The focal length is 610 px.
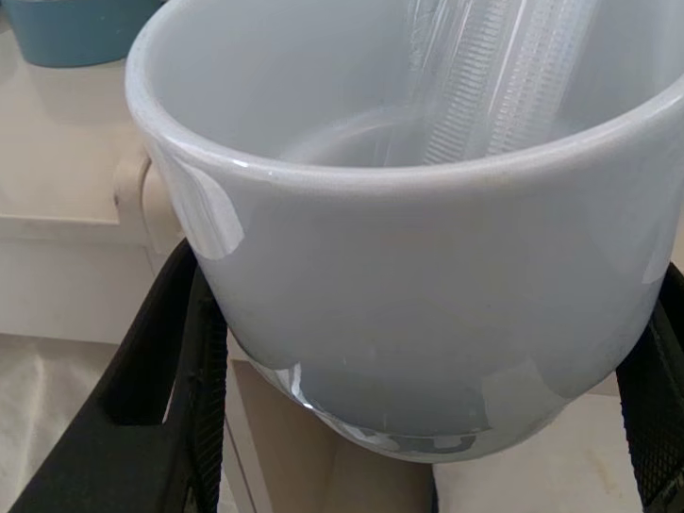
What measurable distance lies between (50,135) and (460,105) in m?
0.343

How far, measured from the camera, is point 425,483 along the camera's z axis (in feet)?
2.360

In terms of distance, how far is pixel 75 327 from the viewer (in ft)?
1.243

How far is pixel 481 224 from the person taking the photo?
0.204 feet

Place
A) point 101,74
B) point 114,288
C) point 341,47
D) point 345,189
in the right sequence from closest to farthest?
point 345,189 → point 341,47 → point 114,288 → point 101,74

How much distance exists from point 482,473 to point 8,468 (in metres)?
0.505

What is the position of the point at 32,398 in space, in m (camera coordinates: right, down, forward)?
(-0.314, 0.144, 0.630)

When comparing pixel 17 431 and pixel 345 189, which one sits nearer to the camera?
pixel 345 189

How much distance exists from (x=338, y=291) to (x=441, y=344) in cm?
1.5

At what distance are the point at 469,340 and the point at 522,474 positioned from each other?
0.517 m

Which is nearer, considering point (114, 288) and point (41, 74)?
point (114, 288)

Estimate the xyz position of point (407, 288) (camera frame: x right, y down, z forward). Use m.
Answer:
(0.007, 0.004, 0.069)

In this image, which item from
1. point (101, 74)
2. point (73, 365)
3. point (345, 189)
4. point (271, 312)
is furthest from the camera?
point (73, 365)

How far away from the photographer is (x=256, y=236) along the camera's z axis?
71 mm

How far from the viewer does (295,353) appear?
86 millimetres

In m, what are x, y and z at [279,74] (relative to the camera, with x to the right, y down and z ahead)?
(-0.012, -0.035, 0.121)

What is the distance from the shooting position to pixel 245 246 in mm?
74

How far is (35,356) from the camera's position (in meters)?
0.624

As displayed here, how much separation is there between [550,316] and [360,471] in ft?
2.307

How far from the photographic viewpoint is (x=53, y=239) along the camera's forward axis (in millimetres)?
324

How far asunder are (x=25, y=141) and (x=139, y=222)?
143 mm

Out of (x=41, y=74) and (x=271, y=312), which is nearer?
(x=271, y=312)

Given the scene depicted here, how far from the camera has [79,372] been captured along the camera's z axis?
61.9cm
